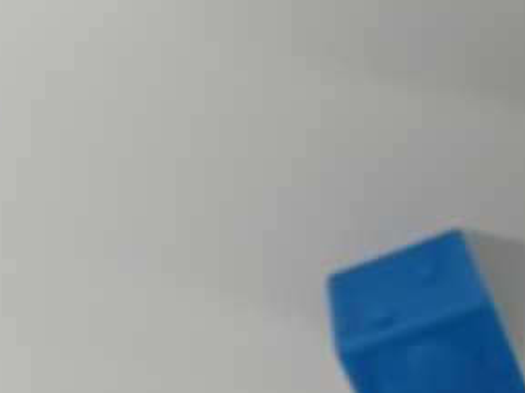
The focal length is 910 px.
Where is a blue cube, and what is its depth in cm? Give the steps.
Location: (424, 348)
Opposite edges: (351, 381), (499, 323)
Size in the image = √((499 - 351)² + (381 - 323)²) = 159 px
Real size ≈ 5.3 cm
Depth = focal length × real size / size in the image = 910 × 5.3 / 159 = 30.3 cm
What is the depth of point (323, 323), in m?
0.364
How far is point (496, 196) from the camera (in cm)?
34.2
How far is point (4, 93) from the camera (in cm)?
33.3
